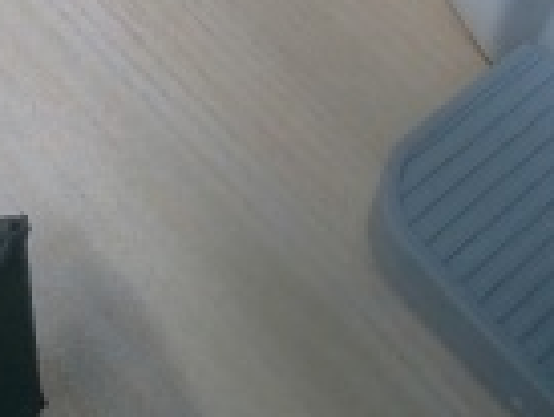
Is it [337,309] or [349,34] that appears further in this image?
[349,34]

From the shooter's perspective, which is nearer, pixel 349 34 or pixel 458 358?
pixel 458 358

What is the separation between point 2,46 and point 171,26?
0.026 m

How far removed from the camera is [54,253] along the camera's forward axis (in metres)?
0.120

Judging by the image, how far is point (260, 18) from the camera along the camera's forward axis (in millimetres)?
141

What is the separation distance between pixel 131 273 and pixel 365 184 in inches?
1.44

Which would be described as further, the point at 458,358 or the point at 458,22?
the point at 458,22

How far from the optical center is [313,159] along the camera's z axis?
0.131m

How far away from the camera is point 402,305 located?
4.80 inches

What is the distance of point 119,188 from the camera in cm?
12.5

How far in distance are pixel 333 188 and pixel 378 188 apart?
13mm

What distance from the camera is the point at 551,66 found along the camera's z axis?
125 millimetres

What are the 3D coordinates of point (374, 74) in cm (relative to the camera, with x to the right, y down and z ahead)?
(1.5, -2.1, 13.9)

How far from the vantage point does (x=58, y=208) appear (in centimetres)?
12.3

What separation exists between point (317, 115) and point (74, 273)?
43 millimetres

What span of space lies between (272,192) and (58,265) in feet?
0.104

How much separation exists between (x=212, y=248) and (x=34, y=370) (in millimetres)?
34

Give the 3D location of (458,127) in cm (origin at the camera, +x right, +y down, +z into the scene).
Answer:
(2.5, -1.1, 12.0)

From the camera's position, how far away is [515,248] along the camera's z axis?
0.114 metres

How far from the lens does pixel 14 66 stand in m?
0.133

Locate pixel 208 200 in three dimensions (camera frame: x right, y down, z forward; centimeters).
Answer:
(-1.0, -0.1, 12.6)
